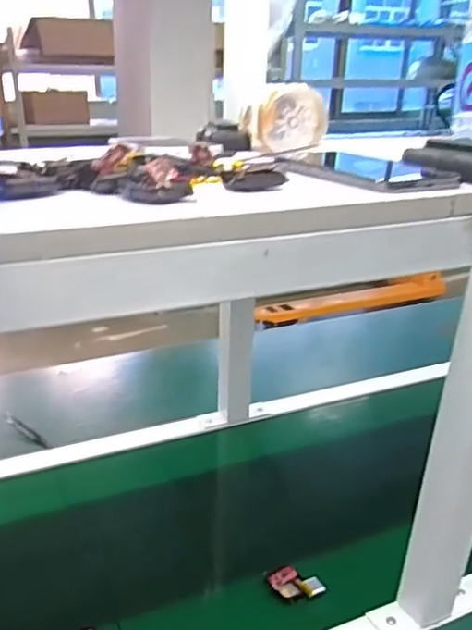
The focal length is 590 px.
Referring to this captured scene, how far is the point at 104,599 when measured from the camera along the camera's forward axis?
1.848 feet

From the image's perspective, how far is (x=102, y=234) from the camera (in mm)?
345

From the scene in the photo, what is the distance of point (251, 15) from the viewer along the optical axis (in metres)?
0.752

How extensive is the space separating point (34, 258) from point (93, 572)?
0.400 m

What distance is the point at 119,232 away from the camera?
0.354m

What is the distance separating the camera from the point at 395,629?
551mm

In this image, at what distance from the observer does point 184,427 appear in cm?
90.1

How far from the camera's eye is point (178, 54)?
2434 mm

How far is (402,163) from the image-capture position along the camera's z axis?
0.539 meters

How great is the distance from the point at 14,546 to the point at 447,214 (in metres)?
0.517

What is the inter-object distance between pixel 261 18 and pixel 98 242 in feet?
1.691

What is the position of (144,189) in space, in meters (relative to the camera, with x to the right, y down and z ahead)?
(-0.059, -0.075, 0.379)

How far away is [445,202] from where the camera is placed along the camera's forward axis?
17.42 inches

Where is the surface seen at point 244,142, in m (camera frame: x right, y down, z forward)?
(0.006, -0.183, 0.682)

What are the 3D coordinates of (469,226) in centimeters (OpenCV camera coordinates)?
(17.0, -6.1, 45.7)
